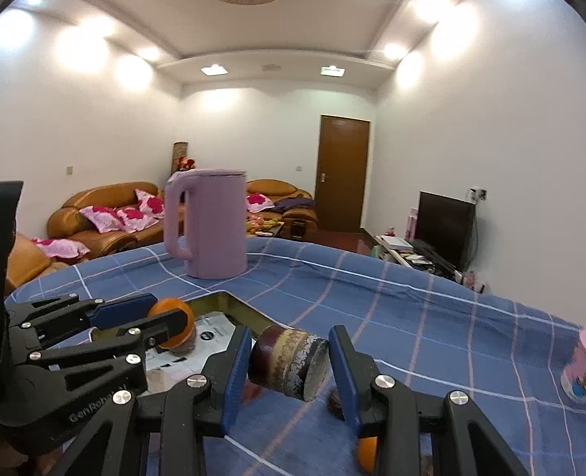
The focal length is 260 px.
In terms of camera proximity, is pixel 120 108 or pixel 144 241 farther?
pixel 120 108

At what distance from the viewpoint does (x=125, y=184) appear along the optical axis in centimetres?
262.2

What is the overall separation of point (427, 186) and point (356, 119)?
247.6 centimetres

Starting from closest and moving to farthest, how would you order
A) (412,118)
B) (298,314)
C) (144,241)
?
(298,314)
(144,241)
(412,118)

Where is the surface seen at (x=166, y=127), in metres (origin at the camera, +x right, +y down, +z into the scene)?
(-2.149, -1.962, 3.737)

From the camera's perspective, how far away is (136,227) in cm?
218.7

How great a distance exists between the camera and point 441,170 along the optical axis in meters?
1.91

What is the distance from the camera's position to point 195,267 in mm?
475

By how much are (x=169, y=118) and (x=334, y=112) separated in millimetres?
2867

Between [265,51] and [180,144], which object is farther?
[180,144]

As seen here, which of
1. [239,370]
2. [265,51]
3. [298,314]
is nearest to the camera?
[239,370]

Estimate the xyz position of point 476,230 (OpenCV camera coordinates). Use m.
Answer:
(1.194, -0.086, 1.362)

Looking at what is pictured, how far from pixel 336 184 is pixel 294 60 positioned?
7.269ft

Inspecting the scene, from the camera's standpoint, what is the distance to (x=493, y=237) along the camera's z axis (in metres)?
1.21

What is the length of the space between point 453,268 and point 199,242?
5.083ft

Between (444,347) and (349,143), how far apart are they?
170.65 inches

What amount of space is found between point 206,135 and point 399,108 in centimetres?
318.7

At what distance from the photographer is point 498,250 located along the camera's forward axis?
114.3 cm

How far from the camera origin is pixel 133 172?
307.2 centimetres

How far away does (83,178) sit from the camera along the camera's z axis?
2.11 m

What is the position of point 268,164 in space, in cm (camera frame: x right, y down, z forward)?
(-40.9, -125.9, 424.8)

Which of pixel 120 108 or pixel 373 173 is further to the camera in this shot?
pixel 373 173

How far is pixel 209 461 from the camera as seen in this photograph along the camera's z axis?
5.32 inches
